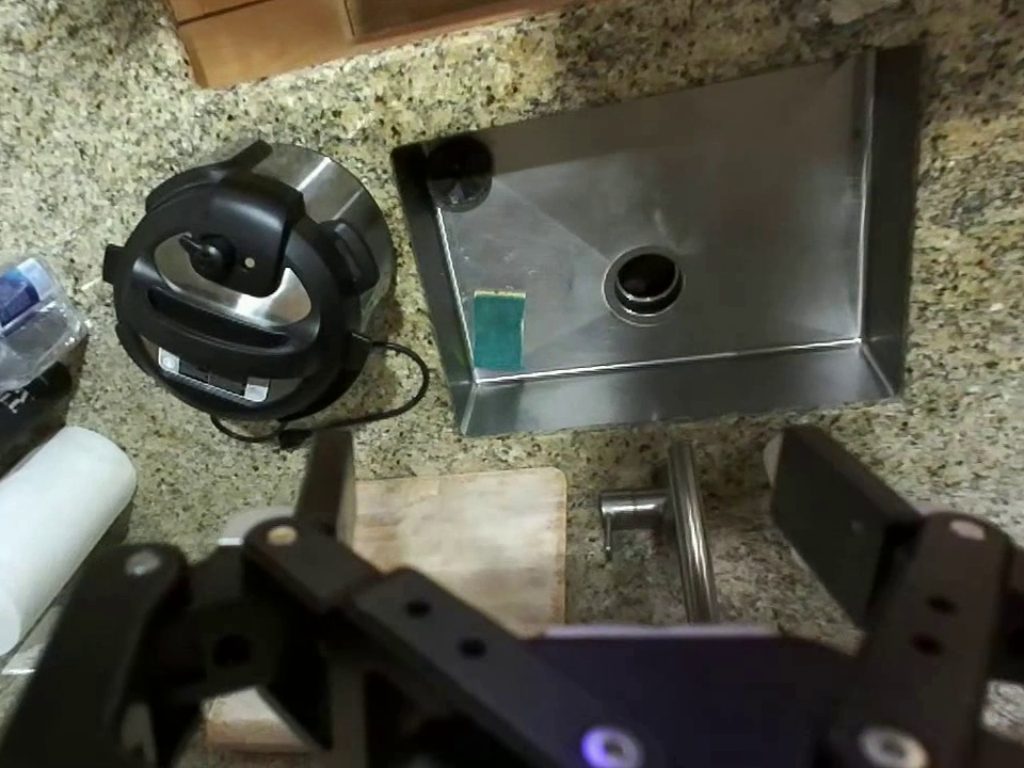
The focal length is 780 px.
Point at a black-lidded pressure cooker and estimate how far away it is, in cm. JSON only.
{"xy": [246, 273], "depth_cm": 66.7}
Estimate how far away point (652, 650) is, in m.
0.094
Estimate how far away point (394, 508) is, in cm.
102.8
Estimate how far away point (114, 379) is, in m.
1.065
